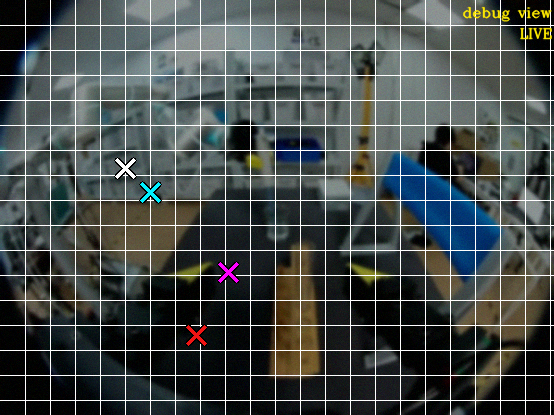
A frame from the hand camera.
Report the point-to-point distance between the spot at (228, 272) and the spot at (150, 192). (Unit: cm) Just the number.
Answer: 251.1
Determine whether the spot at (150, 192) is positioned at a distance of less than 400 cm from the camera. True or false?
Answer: True
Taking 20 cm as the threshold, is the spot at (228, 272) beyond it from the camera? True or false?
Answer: True
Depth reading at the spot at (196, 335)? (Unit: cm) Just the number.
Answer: 24.4
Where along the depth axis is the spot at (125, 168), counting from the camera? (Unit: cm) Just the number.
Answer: 201.7
